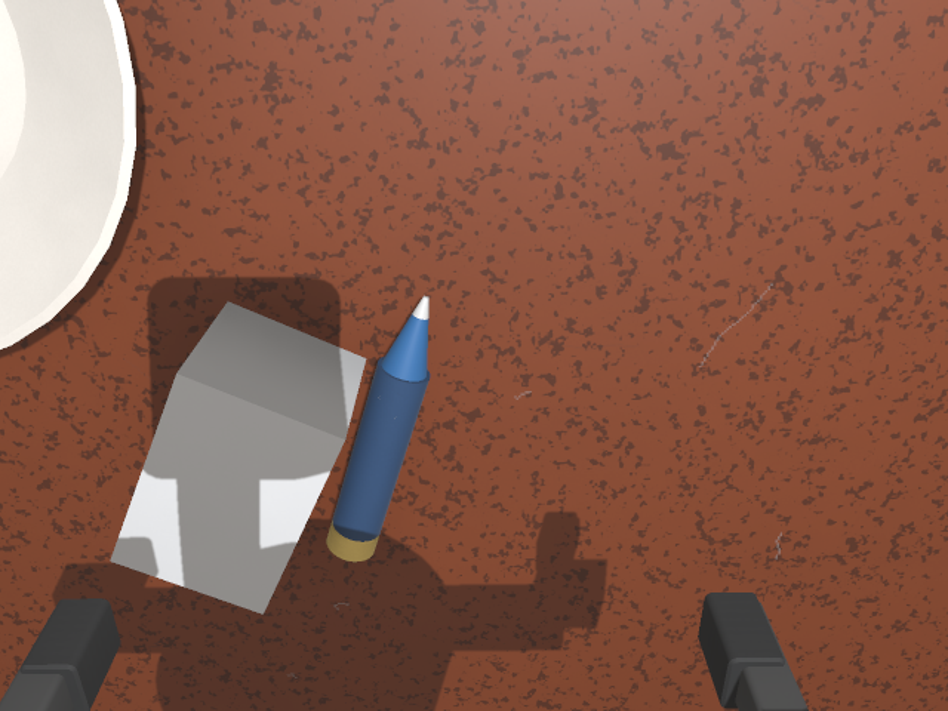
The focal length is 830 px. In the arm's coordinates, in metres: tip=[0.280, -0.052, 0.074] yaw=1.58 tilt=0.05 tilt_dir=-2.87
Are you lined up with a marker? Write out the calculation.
Marker: pixel (382, 440)
Going straight down, the gripper lands at: (433, 346)
Offset right in the image ≈ -0.015 m
Offset up in the image ≈ -0.024 m
Image right, in the arm's axes = (cos(yaw), sin(yaw)) = (cos(1.58), sin(1.58)) = (-0.009, 1.000)
Image up, in the arm's axes = (-sin(yaw), cos(yaw)) = (-1.000, -0.009)
Move = offset right × image right + offset up × image up = -0.015 × (-0.009, 1.000) + (-0.024) × (-1.000, -0.009) = (0.024, -0.015) m
Goal = tip + move = (0.280, -0.052) + (0.024, -0.015) = (0.304, -0.067) m
Length of the move = √(0.024² + (-0.015)²) = 0.028 m
Lined up (within 0.02 m)? 0.028 ≥ 0.02, so no
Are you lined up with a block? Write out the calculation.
Block: pixel (239, 458)
Going straight down, the gripper lands at: (433, 346)
Offset right in the image ≈ -0.049 m
Offset up in the image ≈ -0.010 m
Image right, in the arm's axes = (cos(yaw), sin(yaw)) = (cos(1.58), sin(1.58)) = (-0.009, 1.000)
Image up, in the arm's axes = (-sin(yaw), cos(yaw)) = (-1.000, -0.009)
Move = offset right × image right + offset up × image up = -0.049 × (-0.009, 1.000) + (-0.010) × (-1.000, -0.009) = (0.010, -0.049) m
Goal = tip + move = (0.280, -0.052) + (0.010, -0.049) = (0.290, -0.101) m
Length of the move = √(0.010² + (-0.049)²) = 0.050 m
Lined up (within 0.02 m)? 0.050 ≥ 0.02, so no
